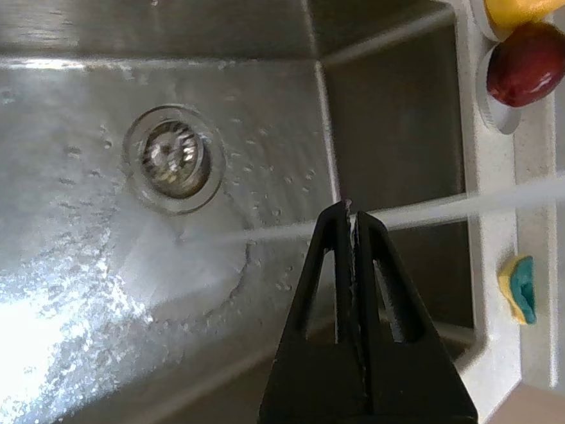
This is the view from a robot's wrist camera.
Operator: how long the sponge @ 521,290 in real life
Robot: Roughly 0.092 m at its longest.
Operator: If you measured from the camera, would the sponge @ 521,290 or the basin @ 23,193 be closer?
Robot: It looks like the basin is nearer.
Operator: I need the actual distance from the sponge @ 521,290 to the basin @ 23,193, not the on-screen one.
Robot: Approximately 0.572 m.
